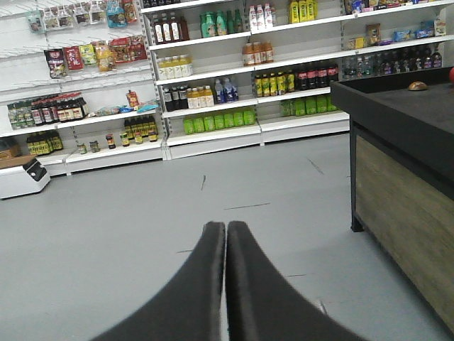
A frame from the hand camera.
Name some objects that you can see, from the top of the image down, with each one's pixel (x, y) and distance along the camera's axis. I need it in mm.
green bottle: [220, 22]; 3016 mm
green bottle: [230, 23]; 3201 mm
green bottle: [238, 28]; 3250 mm
snack bag: [54, 57]; 3270 mm
white store shelf: [242, 69]; 3158 mm
white store shelf: [268, 99]; 3226 mm
white store shelf: [247, 102]; 3230 mm
green bottle: [321, 102]; 3412 mm
green bottle: [311, 104]; 3417 mm
green bottle: [299, 104]; 3414 mm
green bottle: [228, 117]; 3386 mm
white store shelf: [95, 119]; 3195 mm
white store shelf: [52, 126]; 3208 mm
white store shelf: [179, 138]; 3358 mm
white store shelf: [146, 145]; 3318 mm

